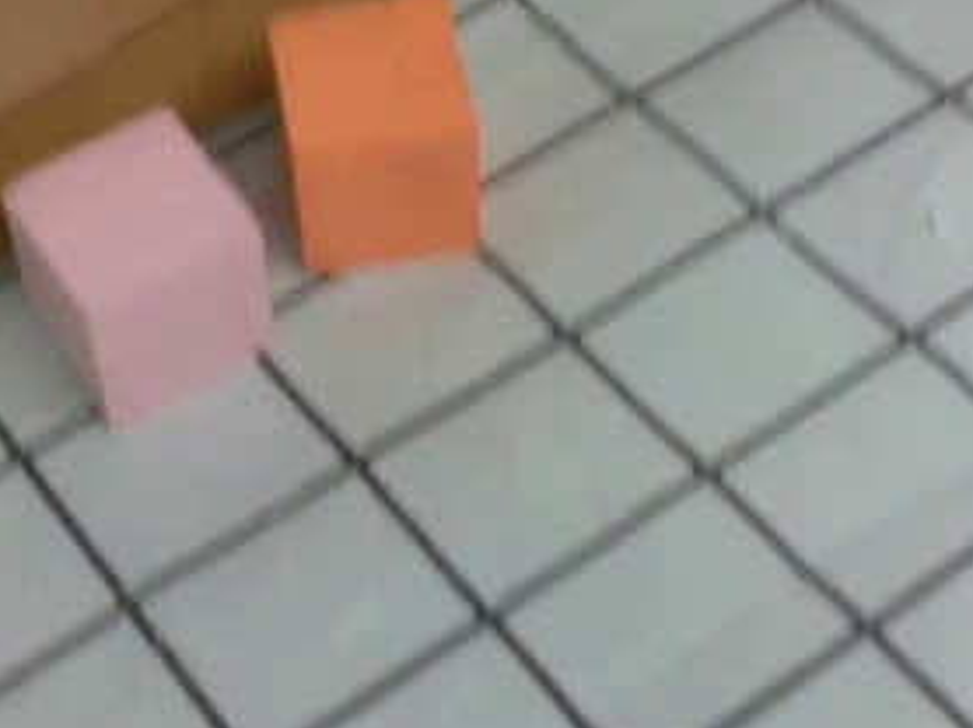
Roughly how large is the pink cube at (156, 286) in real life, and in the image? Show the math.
Real span: about 5.0 cm
Endpoints: (85, 143), (205, 384)
Apparent span = sqrt((205 - 85)^2 + (384 - 143)^2) = 269 px
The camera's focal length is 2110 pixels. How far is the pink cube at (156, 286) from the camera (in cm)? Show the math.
Distance from the camera = focal length * real span / apparent span = 2110 * 5.0 / 269 = 39.2 cm
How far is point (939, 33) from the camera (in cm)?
43.7
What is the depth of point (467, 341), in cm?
39.9
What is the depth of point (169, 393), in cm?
39.4
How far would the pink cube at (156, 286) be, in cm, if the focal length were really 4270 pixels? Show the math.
Distance from the camera = focal length * real span / apparent span = 4270 * 5.0 / 269 = 79.4 cm
